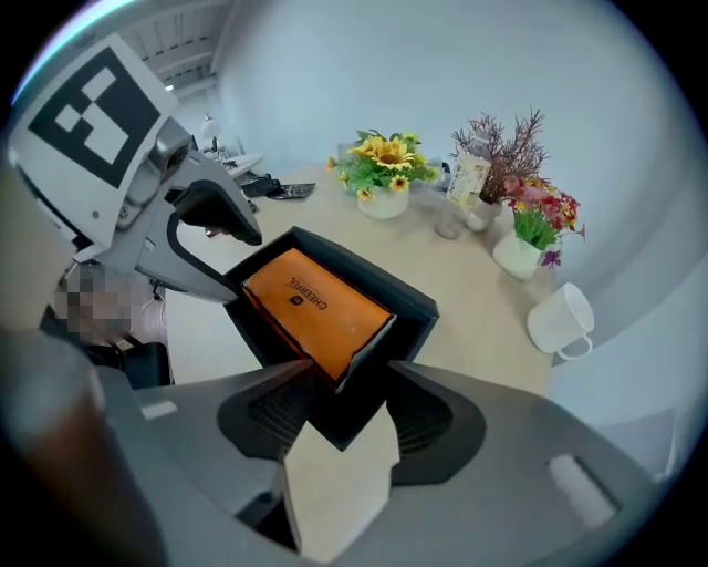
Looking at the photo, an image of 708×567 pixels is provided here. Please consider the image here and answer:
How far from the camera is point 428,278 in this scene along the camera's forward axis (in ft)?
0.903

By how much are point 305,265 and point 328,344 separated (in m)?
0.080

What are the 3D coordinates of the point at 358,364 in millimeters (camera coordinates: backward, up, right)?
(-136, -74, 5)

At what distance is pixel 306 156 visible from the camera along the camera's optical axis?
1250 millimetres

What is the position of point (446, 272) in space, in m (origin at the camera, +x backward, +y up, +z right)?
(-0.281, 0.013, 0.170)

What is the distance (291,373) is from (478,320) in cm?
27.3

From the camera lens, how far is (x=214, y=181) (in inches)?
4.37

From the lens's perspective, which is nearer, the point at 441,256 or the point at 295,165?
the point at 441,256

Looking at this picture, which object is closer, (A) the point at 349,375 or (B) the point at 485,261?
(A) the point at 349,375

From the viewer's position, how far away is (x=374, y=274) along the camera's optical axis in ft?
0.533

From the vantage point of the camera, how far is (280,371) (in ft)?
0.238

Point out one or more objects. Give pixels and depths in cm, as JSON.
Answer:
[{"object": "container", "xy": [387, 281], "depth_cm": 15.7}, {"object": "pack", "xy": [314, 306], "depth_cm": 13.6}]

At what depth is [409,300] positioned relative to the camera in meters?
0.144

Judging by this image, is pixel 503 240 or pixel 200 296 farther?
pixel 503 240

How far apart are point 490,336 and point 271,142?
242.4cm

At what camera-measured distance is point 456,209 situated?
287 millimetres

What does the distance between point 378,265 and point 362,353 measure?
0.610ft

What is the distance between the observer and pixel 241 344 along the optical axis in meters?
0.209
